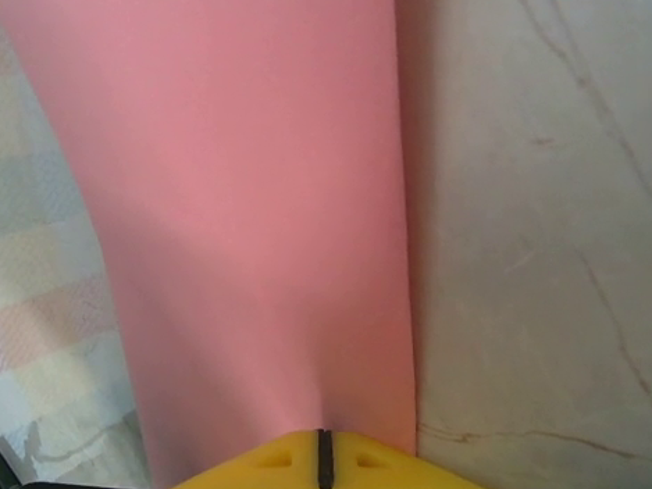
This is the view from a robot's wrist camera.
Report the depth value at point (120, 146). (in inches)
4.6 in
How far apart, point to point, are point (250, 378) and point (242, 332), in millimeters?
10 mm
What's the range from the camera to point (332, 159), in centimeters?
7.4 cm
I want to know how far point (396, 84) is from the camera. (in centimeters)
6.3 cm
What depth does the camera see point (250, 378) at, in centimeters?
10.9 cm
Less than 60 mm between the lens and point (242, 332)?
no
